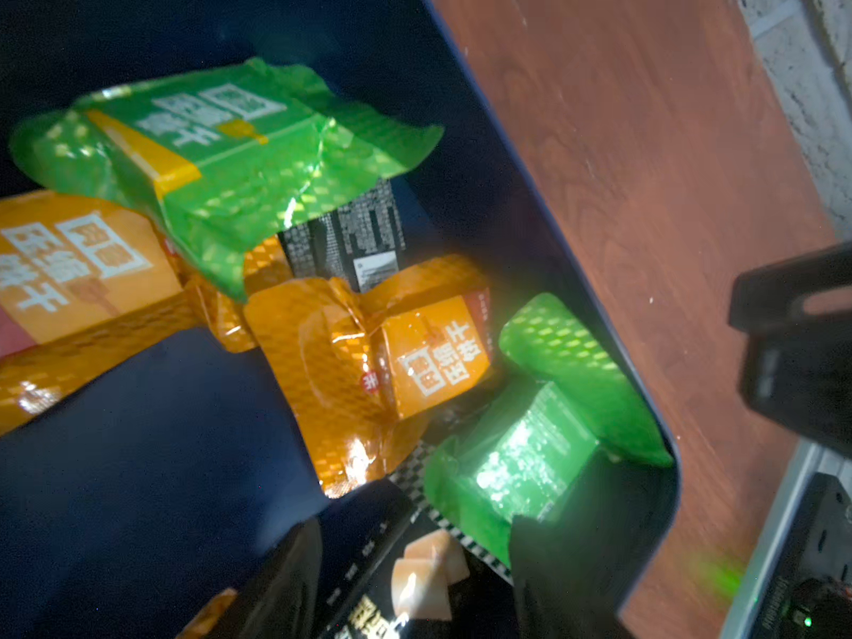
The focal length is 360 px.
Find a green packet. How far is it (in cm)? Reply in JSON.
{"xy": [570, 411], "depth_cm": 12.2}
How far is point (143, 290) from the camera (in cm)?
9.4
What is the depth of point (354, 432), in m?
0.115
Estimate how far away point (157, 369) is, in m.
0.109
